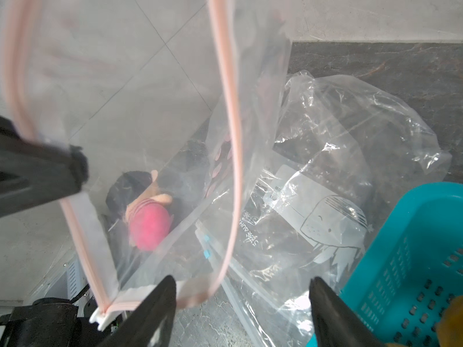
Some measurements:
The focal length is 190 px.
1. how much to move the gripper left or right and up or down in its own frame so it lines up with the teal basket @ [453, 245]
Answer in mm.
You'd move 183 millimetres right and 42 millimetres down.
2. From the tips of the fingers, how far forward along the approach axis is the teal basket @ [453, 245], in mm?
Something like 67 millimetres.
